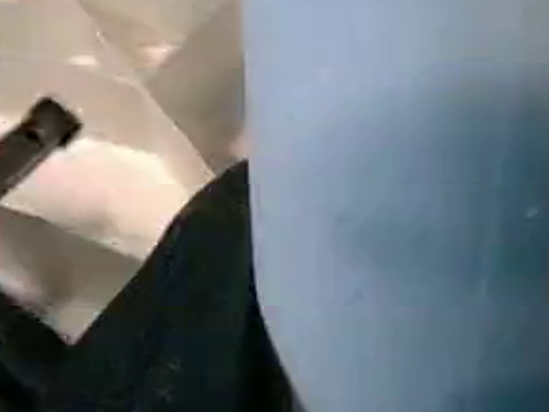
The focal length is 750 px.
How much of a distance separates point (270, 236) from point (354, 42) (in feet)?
0.073

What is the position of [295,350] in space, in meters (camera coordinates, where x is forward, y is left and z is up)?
(0.070, -0.002, -0.013)

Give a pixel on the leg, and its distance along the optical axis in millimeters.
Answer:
(504, 48), 47 millimeters

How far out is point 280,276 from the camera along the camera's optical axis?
0.068m

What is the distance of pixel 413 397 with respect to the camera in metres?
0.064

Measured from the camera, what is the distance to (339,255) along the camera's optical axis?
6.1 centimetres

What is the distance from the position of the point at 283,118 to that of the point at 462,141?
0.61 inches

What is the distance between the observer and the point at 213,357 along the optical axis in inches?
2.70

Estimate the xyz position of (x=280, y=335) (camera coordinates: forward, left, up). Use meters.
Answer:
(0.071, -0.001, -0.012)

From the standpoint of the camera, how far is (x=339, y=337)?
64mm

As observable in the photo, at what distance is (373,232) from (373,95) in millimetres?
11

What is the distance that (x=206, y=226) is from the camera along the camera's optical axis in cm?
8.1

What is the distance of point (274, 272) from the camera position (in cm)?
6.9

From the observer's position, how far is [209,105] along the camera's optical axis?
292 mm

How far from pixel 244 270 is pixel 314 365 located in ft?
0.042
